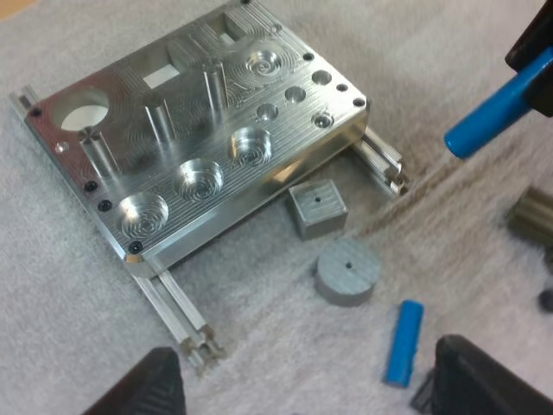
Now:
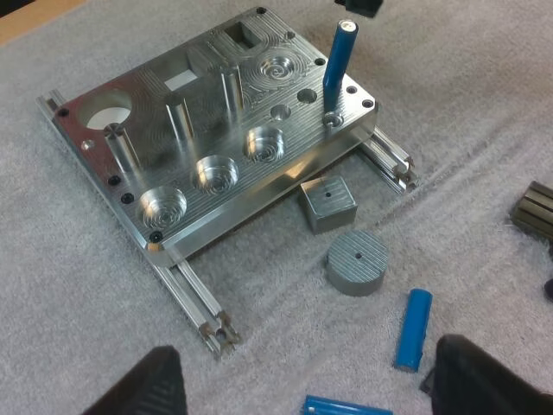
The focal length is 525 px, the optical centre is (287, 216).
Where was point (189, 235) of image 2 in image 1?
[170, 245]
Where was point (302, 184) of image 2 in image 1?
[291, 188]
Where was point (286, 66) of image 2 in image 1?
[273, 61]
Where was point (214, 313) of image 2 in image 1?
[197, 327]
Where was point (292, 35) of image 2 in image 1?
[279, 27]
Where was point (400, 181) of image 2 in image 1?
[392, 183]
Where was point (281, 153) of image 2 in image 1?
[268, 155]
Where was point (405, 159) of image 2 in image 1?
[397, 161]
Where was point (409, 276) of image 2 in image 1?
[400, 286]
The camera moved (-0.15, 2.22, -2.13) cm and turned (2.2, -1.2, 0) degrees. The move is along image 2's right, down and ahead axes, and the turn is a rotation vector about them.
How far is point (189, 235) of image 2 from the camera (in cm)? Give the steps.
Same point in image 1: (170, 245)
Lens distortion: small
Without the rotation = (170, 245) rotated by (-2.2, 1.2, 0) degrees = (181, 265)
Disparity in y = 265 - 235 = 30 px
Pixels from centre = 265 - 216 = 49 px
Depth = (focal length * move down - pixels from centre * move ahead) / disparity = (525 * 2.22 - 49 * (-2.13)) / 30 = (1165.5 - (-104.37)) / 30 = 1269.87 / 30 = 42.3 cm
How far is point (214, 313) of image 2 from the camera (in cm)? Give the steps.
Same point in image 1: (197, 327)
Lens distortion: small
Without the rotation = (197, 327) rotated by (-2.2, 1.2, 0) degrees = (208, 348)
Disparity in y = 348 - 313 = 35 px
Pixels from centre = 348 - 216 = 132 px
Depth = (focal length * move down - pixels from centre * move ahead) / disparity = (525 * 2.22 - 132 * (-2.13)) / 35 = (1165.5 - (-281.16)) / 35 = 1446.66 / 35 = 41.3 cm
